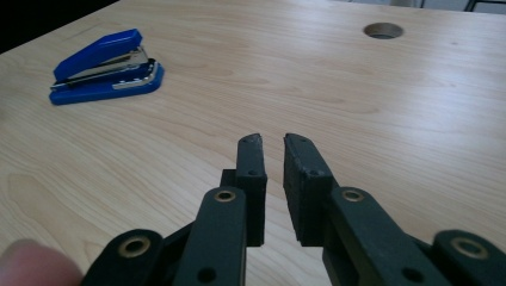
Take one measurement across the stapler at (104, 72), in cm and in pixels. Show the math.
Real span ≈ 6.3 cm
Endpoints: (100, 40), (108, 98)
Span in the image = √((108 − 100)² + (98 − 40)²) = 59 px
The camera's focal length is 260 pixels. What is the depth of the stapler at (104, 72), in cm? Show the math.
Distance = focal length × real span / span in the image = 260 × 6.3 / 59 = 27.8 cm
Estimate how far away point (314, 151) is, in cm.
8.8
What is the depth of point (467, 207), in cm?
16.7
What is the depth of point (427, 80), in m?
0.257
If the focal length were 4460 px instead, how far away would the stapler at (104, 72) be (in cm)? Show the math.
Distance = focal length × real span / span in the image = 4460 × 6.3 / 59 = 476.2 cm
